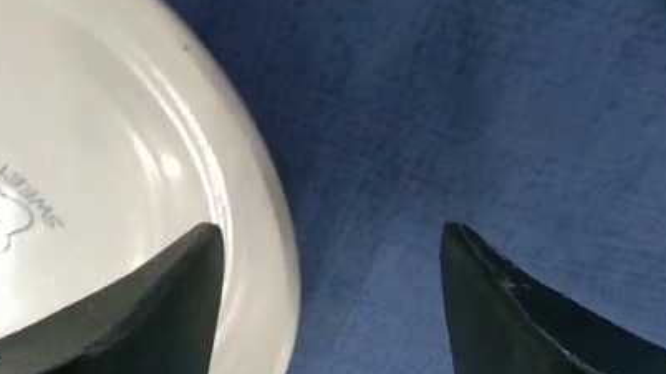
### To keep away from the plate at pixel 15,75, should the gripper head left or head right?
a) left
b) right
b

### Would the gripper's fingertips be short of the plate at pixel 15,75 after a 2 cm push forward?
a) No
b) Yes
b

